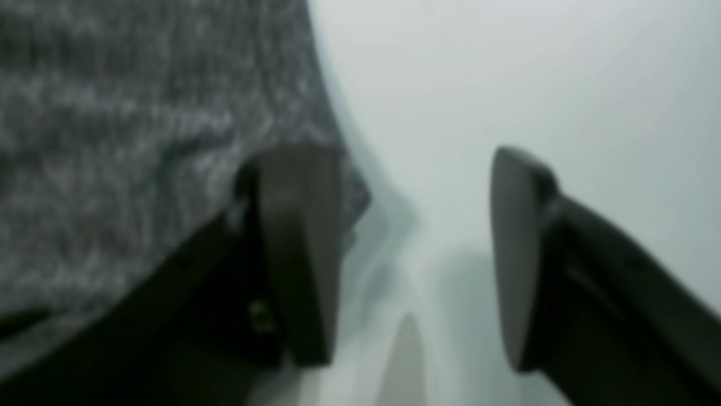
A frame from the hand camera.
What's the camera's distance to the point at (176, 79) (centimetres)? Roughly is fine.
approx. 16 centimetres
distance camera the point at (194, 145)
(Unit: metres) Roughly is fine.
approx. 0.16 metres
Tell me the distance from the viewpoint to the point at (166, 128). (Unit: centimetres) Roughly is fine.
approx. 16 centimetres
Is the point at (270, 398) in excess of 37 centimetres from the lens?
no
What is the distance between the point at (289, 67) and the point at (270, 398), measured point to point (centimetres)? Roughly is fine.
approx. 10 centimetres
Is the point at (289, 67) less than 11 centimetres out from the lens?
no
